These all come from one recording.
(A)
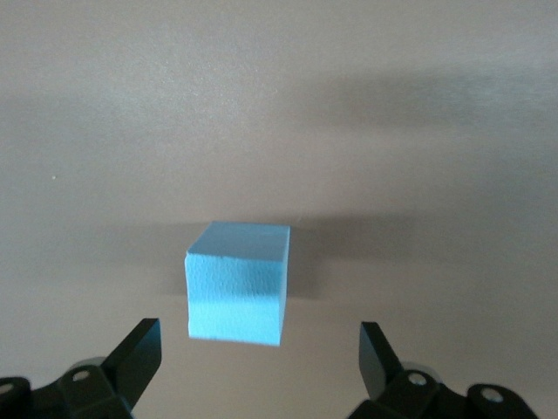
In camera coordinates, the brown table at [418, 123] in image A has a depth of 224 mm.
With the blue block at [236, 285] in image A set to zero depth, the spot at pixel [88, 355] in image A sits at 101 mm.
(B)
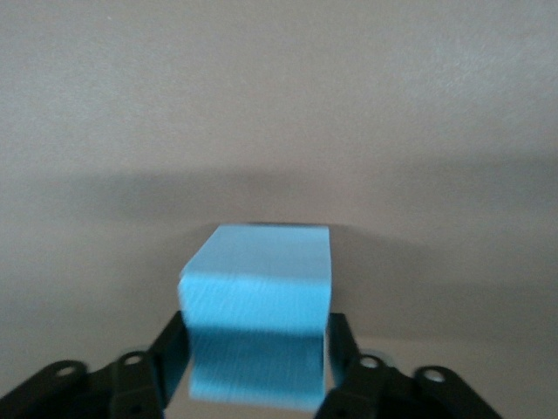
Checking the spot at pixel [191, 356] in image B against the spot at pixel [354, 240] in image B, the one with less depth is the spot at pixel [191, 356] in image B.
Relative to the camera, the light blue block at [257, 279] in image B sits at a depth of 131 mm.
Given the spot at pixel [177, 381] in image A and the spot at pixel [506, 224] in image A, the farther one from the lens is the spot at pixel [177, 381] in image A.
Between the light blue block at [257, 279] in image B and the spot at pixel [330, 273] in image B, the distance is 29 mm.
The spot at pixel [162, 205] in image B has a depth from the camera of 201 mm.
